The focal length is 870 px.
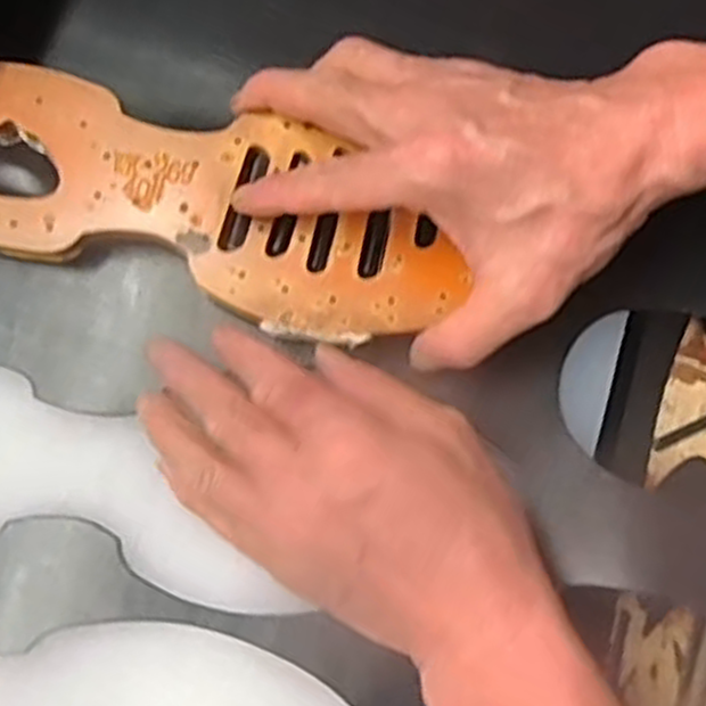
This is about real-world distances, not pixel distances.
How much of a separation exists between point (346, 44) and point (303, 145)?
4.3 centimetres

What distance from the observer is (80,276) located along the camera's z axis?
1.220ft

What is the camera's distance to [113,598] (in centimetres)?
34.9

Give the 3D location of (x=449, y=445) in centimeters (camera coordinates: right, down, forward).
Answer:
(3.5, 3.4, 32.0)

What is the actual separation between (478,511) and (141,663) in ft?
0.490

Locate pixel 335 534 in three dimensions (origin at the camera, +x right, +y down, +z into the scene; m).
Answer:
(-0.006, 0.064, 0.308)

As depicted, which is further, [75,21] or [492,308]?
[75,21]

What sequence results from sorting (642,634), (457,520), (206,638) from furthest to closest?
(642,634)
(206,638)
(457,520)

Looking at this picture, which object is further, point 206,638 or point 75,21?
point 75,21

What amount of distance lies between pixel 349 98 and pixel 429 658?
0.211m

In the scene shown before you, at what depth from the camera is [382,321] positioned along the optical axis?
34.5 cm

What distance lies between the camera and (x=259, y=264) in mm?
351

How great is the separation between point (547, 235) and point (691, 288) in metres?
0.106

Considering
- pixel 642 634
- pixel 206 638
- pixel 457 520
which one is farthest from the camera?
pixel 642 634

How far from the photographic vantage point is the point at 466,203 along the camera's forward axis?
0.312 m

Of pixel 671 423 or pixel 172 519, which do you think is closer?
pixel 172 519

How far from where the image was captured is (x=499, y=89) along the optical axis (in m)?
0.318

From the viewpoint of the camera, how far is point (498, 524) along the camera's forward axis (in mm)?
311

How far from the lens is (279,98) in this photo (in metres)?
0.346

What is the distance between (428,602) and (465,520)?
0.102 ft

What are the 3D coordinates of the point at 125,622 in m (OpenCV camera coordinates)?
(-0.092, 0.108, 0.347)

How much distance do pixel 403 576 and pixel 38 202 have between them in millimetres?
213

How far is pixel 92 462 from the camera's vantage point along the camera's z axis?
359mm
